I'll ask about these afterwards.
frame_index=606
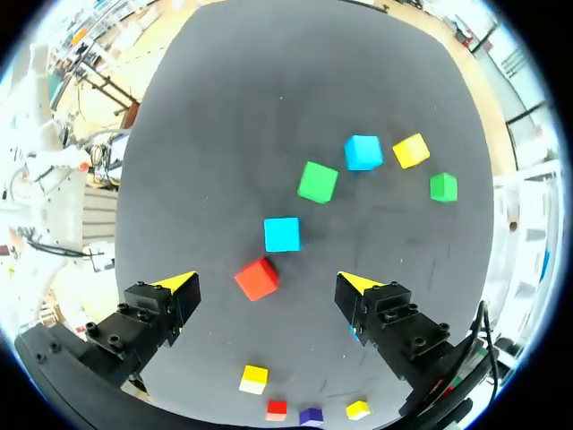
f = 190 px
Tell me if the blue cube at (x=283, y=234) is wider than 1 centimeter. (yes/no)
yes
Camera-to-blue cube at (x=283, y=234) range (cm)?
Seen from the camera, the blue cube at (x=283, y=234) lies at a depth of 16.5 centimeters.
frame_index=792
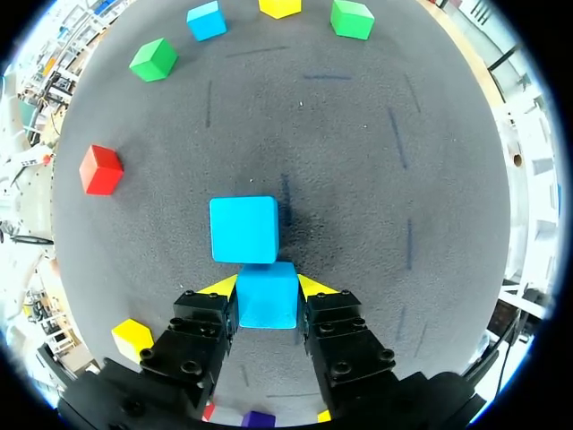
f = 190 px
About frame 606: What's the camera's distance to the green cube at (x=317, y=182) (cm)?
The distance between the camera and the green cube at (x=317, y=182) comes out to 16.5 centimeters.
